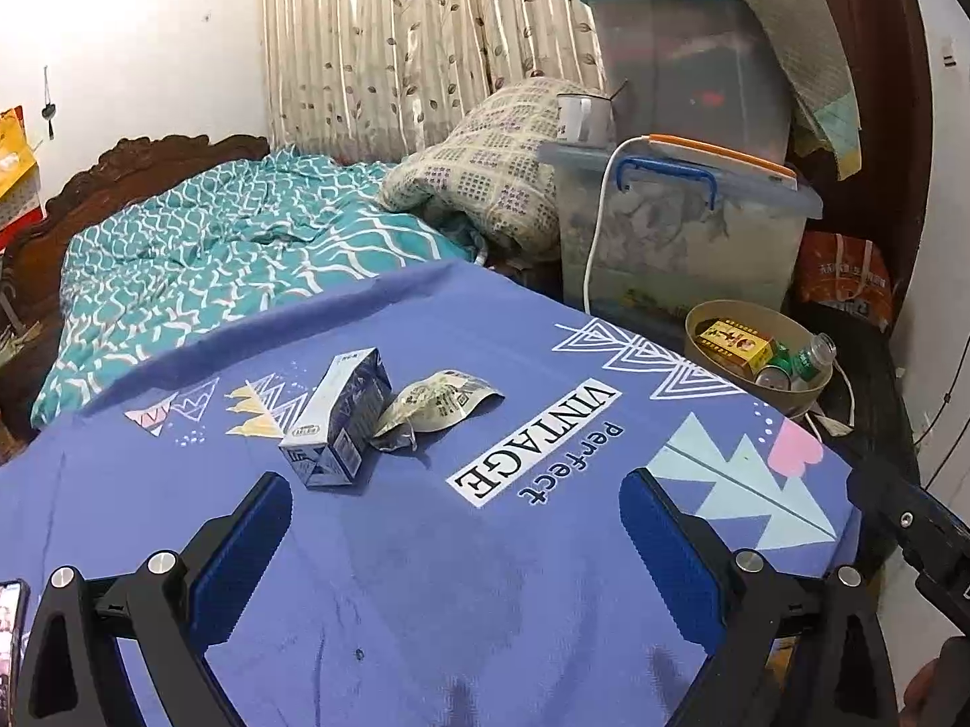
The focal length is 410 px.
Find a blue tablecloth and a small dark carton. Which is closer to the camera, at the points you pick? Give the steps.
Blue tablecloth: pixel (402, 619), depth ≈ 19.8 cm
Small dark carton: pixel (339, 431), depth ≈ 27.8 cm
Comparison: 19.8 < 27.8
Closer: blue tablecloth
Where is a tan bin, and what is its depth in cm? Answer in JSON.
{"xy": [758, 357], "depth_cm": 38.8}
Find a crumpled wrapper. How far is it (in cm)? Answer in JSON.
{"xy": [436, 408], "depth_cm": 33.6}
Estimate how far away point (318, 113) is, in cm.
174.3
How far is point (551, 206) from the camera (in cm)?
69.5
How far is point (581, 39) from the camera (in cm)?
92.6
